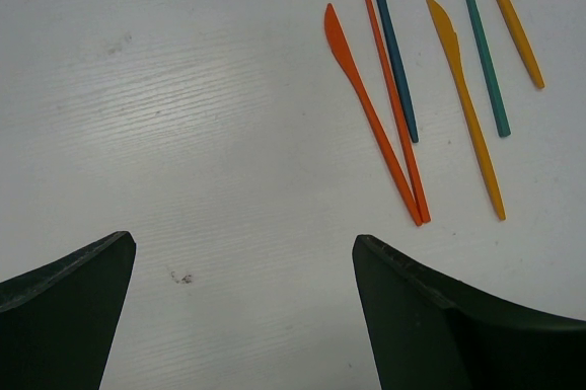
If a wiper moved leftward across the whole photo, which would it pass later, the yellow-orange knife at 447,33 or the orange stick at 335,33?
the orange stick

Which should a helper touch first if told to work through the objects from right to left in this photo, the orange stick at 335,33 or the yellow-orange knife at 447,33?
the yellow-orange knife

If I tell the robot to shift its gripper leftward in the camera frame, will that help it reach the teal stick at 479,32?
no

